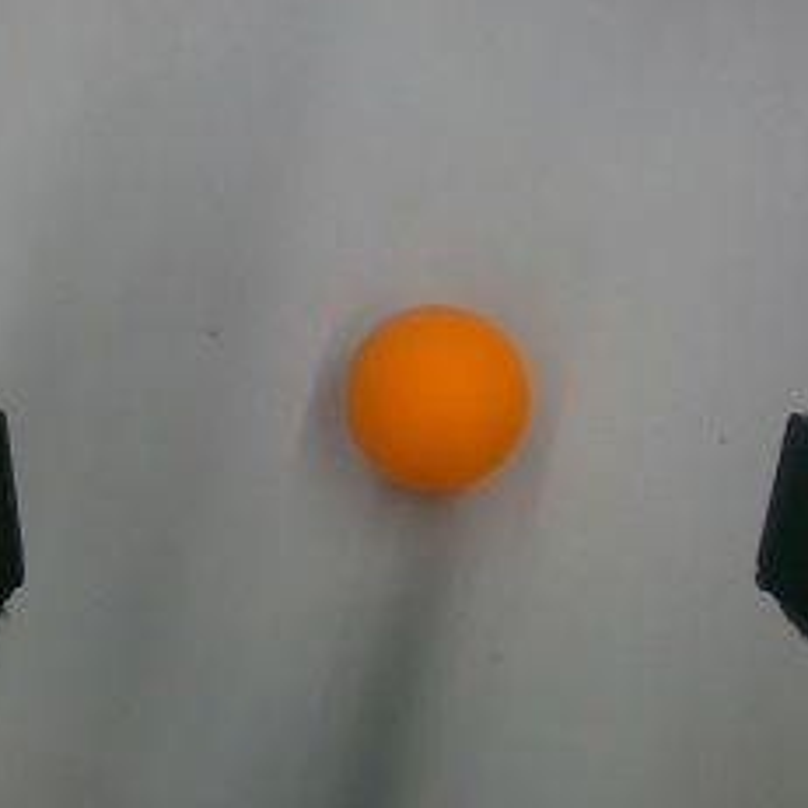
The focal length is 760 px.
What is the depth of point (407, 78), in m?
0.205
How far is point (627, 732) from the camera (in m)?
0.173
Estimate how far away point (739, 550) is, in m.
0.175
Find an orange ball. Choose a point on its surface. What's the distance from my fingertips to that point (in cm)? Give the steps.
Where the fingertips would meet: pixel (386, 439), depth: about 11.4 cm
Orange ball: pixel (438, 397), depth: about 15.4 cm
Ahead = object depth - fingertip depth = 15.4 - 11.4 = 4.0 cm
Right of the fingertips: about 1.4 cm
Down from the fingertips: about -0.6 cm
Straight-line distance = sqrt(ahead^2 + right^2 + down^2) = sqrt(4.0^2 + 1.4^2 + (-0.6)^2) = 4.3 cm
